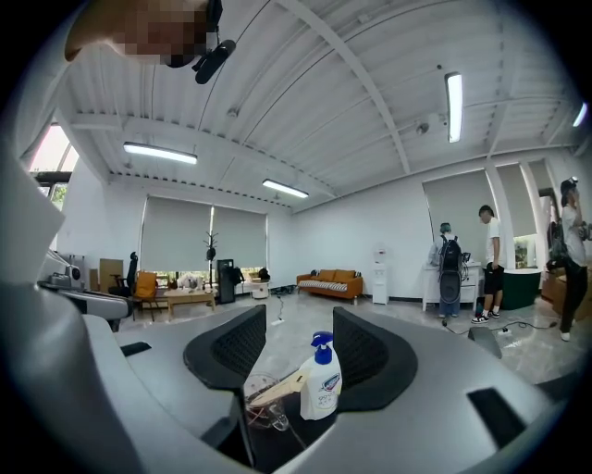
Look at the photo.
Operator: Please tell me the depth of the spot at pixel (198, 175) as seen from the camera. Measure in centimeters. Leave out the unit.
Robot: 258.1
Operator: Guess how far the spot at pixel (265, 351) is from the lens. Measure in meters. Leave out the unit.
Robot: 1.303
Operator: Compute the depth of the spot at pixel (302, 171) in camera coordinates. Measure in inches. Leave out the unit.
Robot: 111.9
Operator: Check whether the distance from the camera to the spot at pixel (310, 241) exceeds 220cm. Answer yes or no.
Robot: yes
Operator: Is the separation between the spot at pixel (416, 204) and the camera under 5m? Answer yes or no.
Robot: yes
